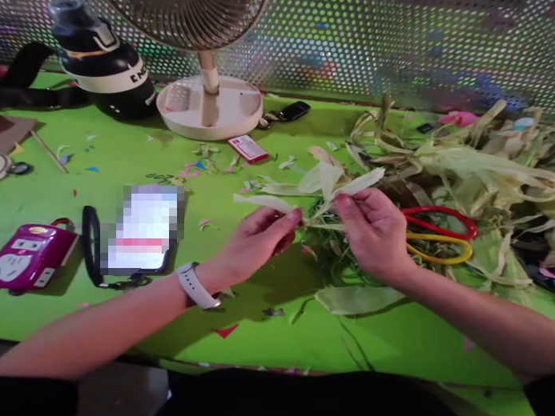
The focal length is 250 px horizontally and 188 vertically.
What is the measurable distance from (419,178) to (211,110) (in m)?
0.401

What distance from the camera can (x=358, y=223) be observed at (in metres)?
0.247

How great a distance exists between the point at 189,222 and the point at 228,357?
0.225 metres

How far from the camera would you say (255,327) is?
29.0 centimetres

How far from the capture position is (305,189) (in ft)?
1.292

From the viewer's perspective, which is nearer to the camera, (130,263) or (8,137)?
(130,263)

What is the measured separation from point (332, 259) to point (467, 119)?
472mm

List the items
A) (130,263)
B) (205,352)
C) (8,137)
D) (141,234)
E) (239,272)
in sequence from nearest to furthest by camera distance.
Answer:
(239,272)
(205,352)
(130,263)
(141,234)
(8,137)

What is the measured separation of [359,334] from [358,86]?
568 millimetres

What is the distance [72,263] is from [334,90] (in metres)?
0.589

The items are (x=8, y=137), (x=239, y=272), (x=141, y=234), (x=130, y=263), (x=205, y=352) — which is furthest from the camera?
(x=8, y=137)

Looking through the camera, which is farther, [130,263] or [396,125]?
[396,125]

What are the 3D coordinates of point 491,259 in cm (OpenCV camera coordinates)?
(28.6, 9.1, 35.2)

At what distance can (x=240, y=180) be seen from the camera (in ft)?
1.321

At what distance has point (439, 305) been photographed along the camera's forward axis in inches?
10.19

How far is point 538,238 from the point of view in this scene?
0.385 m

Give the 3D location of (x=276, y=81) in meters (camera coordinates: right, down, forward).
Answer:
(-0.005, -0.335, 0.509)

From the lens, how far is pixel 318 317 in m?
0.300

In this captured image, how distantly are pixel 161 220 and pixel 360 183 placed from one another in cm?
27.7

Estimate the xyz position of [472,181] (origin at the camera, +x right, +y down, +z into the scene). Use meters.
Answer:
(0.256, -0.046, 0.349)

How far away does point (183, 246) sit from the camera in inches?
13.36

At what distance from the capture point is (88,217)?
0.344m

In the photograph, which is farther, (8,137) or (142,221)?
(8,137)
